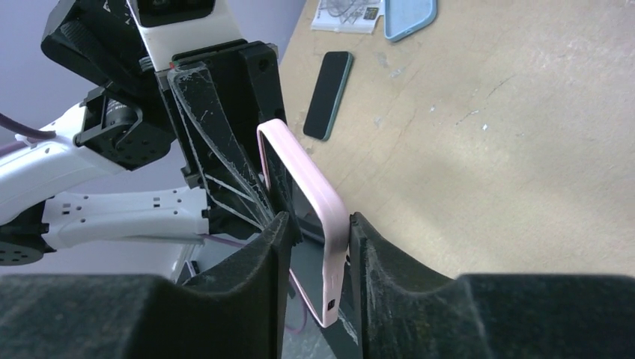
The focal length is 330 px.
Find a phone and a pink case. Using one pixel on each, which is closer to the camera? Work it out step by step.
Phone: at (338, 59), depth ~ 52.8 cm
Pink case: at (323, 197), depth ~ 13.1 cm
Depths: 13.1 < 52.8
Closer: pink case
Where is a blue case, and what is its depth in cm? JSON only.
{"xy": [413, 20], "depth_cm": 42.6}
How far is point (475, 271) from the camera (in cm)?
33.4
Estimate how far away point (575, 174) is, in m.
0.274
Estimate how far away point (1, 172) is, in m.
0.308
